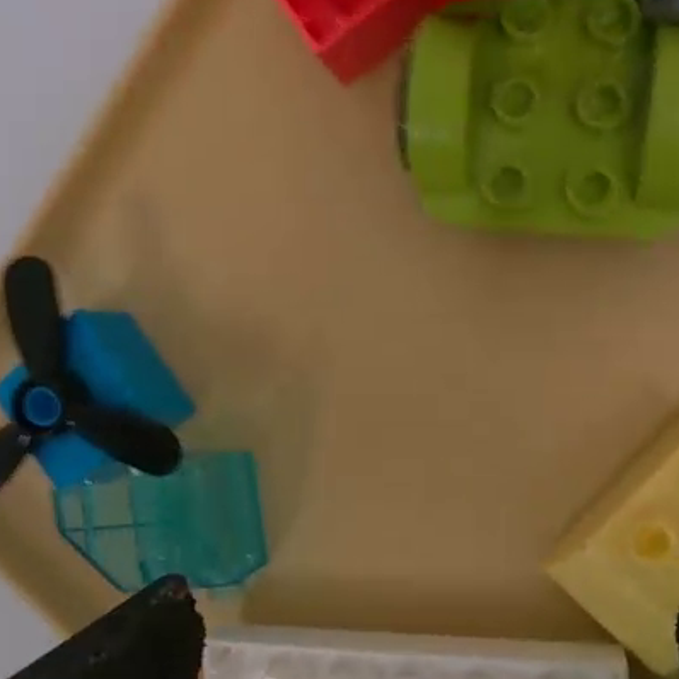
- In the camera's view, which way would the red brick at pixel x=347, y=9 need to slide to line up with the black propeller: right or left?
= left
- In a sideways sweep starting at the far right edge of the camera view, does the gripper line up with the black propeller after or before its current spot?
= after
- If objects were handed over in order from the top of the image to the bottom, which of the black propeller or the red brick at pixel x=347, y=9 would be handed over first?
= the red brick
